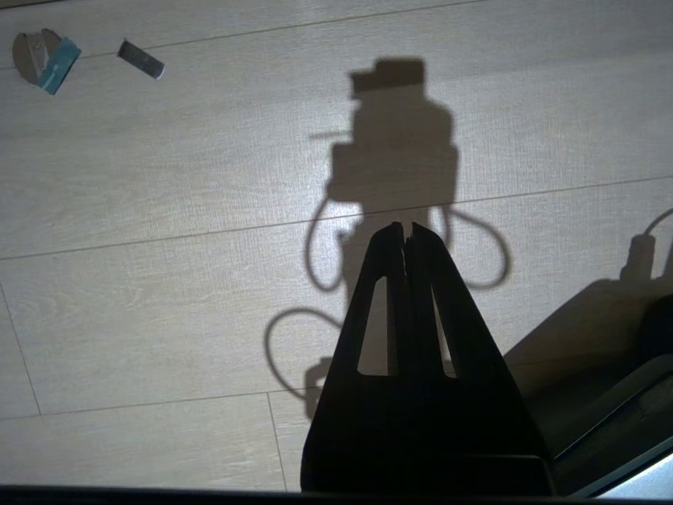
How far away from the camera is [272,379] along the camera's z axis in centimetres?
56.2

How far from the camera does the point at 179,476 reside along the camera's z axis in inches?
23.71

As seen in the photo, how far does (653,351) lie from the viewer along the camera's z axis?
0.48m

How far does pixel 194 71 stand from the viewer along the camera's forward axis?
49.8cm

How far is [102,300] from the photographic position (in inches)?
22.03

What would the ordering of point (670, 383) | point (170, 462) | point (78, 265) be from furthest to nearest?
point (170, 462) → point (78, 265) → point (670, 383)

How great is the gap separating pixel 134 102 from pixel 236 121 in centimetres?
11.2

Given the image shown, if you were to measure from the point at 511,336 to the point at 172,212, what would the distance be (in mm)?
414

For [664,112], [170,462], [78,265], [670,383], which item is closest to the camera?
[670,383]

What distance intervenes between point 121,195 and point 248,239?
14.9 centimetres

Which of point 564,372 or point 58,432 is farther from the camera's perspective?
point 58,432

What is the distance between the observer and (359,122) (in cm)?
49.5

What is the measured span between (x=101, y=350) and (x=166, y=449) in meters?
0.15

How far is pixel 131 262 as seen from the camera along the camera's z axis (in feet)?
1.79

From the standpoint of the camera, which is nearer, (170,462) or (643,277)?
(643,277)

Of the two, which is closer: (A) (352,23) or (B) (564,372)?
(A) (352,23)

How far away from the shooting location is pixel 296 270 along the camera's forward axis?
0.53 metres

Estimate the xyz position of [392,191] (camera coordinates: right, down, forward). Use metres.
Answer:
(0.062, -0.067, 0.507)

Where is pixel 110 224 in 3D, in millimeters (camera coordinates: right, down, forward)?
(-255, -31, 539)

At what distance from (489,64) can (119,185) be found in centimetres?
42.2

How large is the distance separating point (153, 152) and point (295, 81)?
17.5 centimetres

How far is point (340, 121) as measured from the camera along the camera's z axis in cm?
49.6

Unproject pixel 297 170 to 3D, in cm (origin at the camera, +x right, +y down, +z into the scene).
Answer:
(-4.2, -8.9, 51.0)
